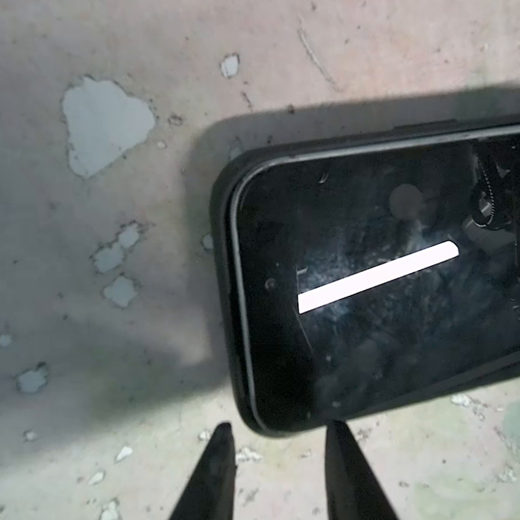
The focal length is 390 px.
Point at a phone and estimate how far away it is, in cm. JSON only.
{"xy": [433, 260], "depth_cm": 10.5}
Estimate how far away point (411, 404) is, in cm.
11.8
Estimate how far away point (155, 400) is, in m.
0.10
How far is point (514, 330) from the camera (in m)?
0.12
